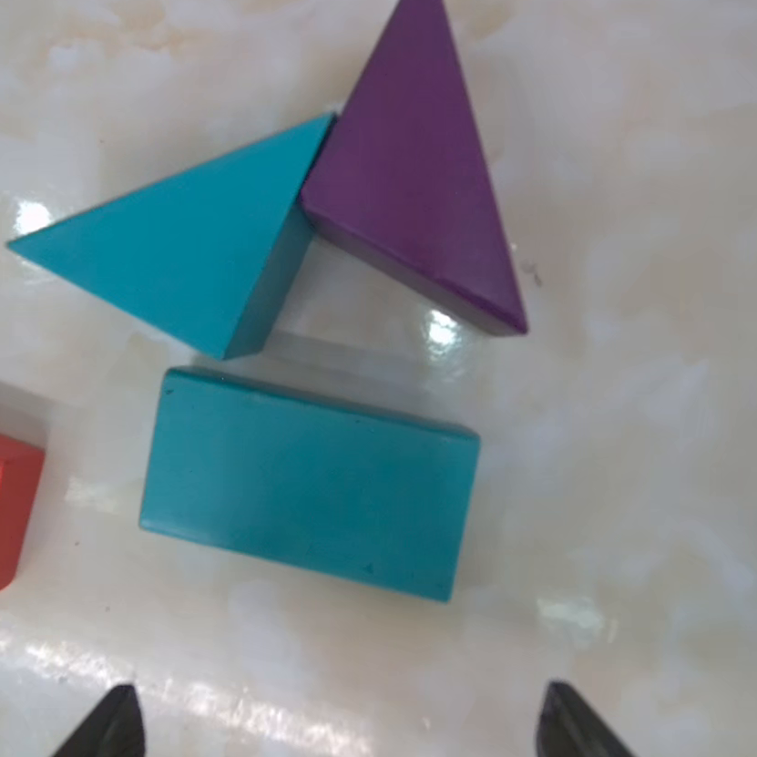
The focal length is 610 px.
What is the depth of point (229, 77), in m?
0.128
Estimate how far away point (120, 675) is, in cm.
13.4
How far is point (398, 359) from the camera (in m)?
0.127
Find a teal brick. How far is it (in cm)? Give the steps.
Pixel: (308, 479)
Endpoints: (151, 447), (466, 517)
Size in pixels = √((466 − 151)² + (517 − 447)²) = 323 px
Actual size ≈ 6.0 cm
Depth = focal length × actual size ÷ size in pixels = 610 × 6.0 ÷ 323 = 11.3 cm
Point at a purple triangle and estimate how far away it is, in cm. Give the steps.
Pixel: (417, 167)
Endpoints: (302, 187), (481, 141)
Size in pixels = √((481 − 302)² + (187 − 141)²) = 185 px
Actual size ≈ 2.9 cm
Depth = focal length × actual size ÷ size in pixels = 610 × 2.9 ÷ 185 = 9.6 cm
